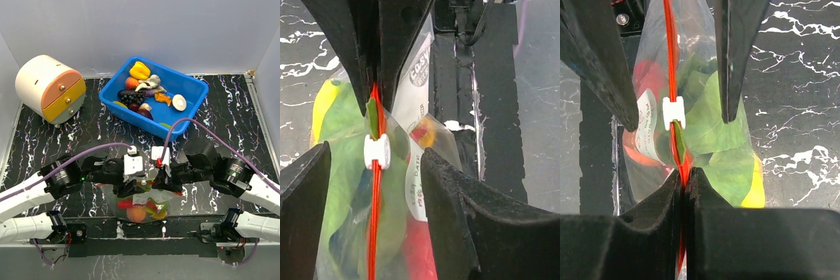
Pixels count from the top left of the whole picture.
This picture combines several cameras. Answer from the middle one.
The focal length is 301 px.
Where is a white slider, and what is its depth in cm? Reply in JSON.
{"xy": [376, 151], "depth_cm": 13.5}
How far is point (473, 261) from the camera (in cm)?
6.6
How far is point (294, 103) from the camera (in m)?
0.392
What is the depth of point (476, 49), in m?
0.403
